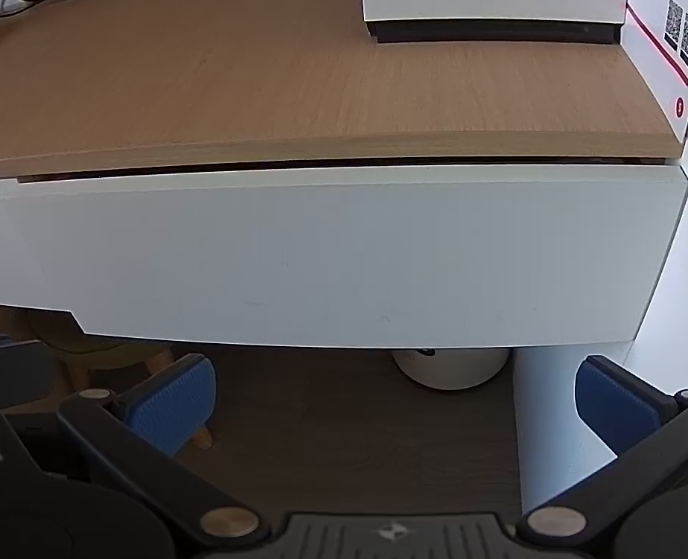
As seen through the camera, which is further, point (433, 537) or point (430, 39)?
point (430, 39)

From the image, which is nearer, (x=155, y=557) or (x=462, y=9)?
(x=155, y=557)

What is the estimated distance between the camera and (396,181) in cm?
30.9

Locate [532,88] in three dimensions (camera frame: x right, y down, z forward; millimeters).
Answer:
(119, -121, 323)

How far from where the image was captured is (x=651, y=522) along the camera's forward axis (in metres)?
0.053

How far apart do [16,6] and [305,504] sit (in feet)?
3.383

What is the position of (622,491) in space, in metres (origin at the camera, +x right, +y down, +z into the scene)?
(0.035, 0.028, 0.061)

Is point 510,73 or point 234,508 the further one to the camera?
point 510,73

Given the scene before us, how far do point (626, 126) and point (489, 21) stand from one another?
0.144 m

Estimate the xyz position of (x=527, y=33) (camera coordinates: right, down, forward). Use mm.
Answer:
(136, -184, 369)

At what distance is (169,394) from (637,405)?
0.092m

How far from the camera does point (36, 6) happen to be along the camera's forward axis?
70.2cm

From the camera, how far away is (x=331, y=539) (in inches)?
2.24

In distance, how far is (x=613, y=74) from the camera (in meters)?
0.330

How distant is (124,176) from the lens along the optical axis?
1.144ft

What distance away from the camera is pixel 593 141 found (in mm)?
286

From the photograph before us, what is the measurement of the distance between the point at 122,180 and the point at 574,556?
351 millimetres

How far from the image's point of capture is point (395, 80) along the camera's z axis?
0.348m

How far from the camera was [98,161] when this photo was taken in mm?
341

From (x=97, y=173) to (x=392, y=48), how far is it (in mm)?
233

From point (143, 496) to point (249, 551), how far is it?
1.8cm
